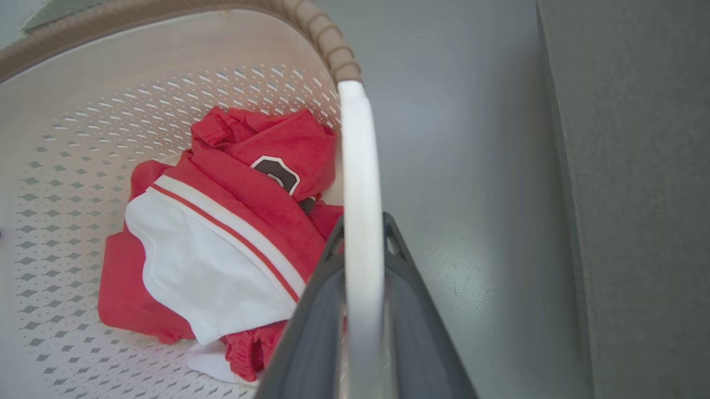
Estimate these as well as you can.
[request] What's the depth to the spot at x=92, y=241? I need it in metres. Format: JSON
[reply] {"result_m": 0.237}
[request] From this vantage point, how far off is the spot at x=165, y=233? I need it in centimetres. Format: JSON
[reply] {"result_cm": 19.3}
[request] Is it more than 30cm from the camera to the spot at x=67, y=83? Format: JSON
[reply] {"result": false}
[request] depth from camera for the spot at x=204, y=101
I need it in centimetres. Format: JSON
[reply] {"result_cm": 21.2}
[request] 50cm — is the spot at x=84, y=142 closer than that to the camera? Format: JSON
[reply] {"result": true}
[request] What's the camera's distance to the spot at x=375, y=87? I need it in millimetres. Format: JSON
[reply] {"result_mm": 413}
